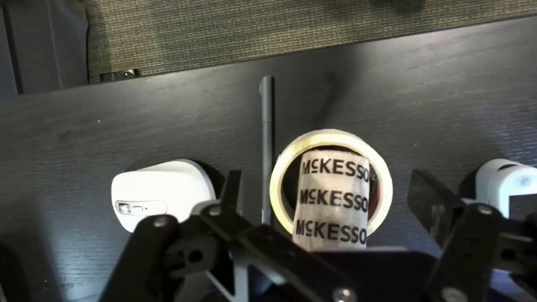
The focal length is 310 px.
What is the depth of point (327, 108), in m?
0.259
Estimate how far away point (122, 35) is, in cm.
101.2
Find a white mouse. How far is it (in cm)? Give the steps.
Pixel: (161, 189)
Endpoints: (113, 207), (211, 182)
Apparent size = √((211 - 113)² + (207 - 182)²) = 101 px
True size ≈ 8.7 cm
Distance = focal length · true size / apparent size = 310 · 8.7 / 101 = 26.7 cm
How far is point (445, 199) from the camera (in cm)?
12.9
